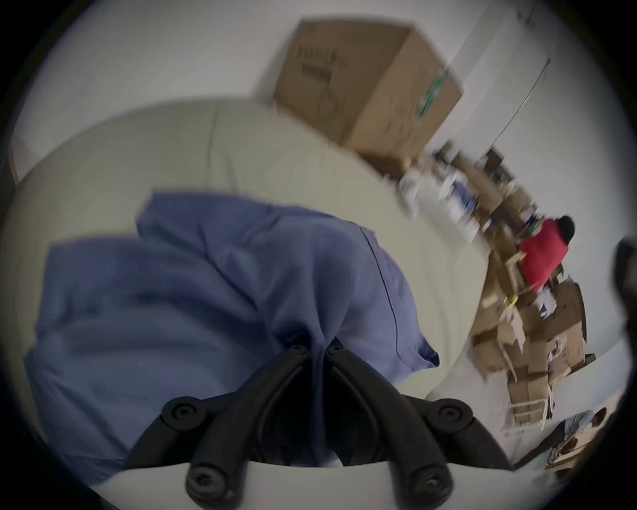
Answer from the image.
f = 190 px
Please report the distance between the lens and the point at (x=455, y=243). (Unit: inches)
About 17.4 in.
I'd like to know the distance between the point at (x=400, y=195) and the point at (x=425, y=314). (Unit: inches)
About 13.2 in.
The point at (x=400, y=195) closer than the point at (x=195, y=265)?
No.
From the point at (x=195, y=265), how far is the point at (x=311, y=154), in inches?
About 15.1 in.
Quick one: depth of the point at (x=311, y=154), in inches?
About 16.8 in.
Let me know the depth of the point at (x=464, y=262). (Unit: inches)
About 17.2 in.
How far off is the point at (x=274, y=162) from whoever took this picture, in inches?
About 13.7 in.
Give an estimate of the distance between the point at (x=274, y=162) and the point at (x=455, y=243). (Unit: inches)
About 20.1 in.
